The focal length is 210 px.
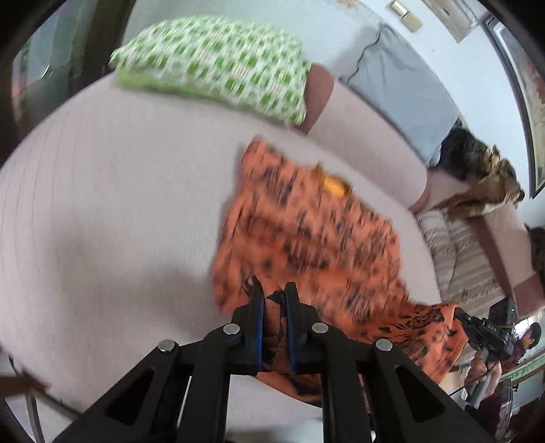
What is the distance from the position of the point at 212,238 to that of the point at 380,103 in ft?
2.614

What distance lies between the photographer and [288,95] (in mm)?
435

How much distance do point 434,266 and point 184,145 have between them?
0.990 meters

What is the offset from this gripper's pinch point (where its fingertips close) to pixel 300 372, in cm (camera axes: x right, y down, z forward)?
(1.1, 1.7, -6.4)

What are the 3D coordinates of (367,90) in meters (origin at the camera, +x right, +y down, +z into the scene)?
(0.358, -0.545, 0.586)

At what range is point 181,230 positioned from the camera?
9.99 inches

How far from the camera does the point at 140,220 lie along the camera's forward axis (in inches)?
8.95

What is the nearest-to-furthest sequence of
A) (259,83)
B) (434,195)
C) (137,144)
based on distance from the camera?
(137,144), (259,83), (434,195)

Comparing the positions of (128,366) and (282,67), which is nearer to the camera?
(128,366)

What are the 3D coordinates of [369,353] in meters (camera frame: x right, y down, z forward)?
(0.038, 0.046, 0.066)

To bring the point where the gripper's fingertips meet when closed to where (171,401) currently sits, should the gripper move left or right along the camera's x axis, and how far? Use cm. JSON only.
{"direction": "left", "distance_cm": 3.2}

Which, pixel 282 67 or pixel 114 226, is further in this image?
pixel 282 67

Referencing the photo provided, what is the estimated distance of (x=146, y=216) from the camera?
0.770 feet

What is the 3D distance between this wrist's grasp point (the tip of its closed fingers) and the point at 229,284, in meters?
0.123

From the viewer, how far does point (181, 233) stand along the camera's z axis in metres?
0.252

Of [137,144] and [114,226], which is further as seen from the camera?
[137,144]

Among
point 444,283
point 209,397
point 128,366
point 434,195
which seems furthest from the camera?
point 434,195

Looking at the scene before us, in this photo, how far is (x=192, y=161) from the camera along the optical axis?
0.319 m

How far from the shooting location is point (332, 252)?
1.159ft

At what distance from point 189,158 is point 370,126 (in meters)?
0.629

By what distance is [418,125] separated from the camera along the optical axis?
2.148 ft

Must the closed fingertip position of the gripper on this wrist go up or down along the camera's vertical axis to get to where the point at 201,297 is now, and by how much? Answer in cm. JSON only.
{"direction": "down", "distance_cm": 3.7}

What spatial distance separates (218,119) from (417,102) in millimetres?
806

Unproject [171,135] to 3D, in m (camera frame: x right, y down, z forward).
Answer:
(-0.183, -0.183, 0.321)

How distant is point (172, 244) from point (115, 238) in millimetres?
74

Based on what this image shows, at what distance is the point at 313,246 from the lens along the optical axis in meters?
0.334

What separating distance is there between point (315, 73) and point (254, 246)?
64.7cm
